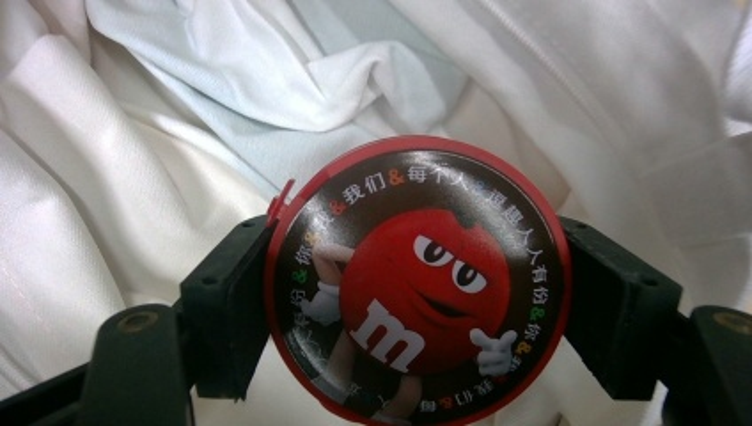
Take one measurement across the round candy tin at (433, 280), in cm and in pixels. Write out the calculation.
Physical size: about 5.4 cm
Edges: (266, 280), (568, 280)
Size in the image = 568 - 266 = 302 px
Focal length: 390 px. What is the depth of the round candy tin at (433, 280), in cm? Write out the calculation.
Depth = focal length * physical size / size in the image = 390 * 5.4 / 302 = 7.0 cm
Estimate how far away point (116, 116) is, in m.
0.155
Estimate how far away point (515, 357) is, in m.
0.070
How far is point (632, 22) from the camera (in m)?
0.107
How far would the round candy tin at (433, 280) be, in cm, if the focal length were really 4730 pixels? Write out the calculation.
Depth = focal length * physical size / size in the image = 4730 * 5.4 / 302 = 84.6 cm
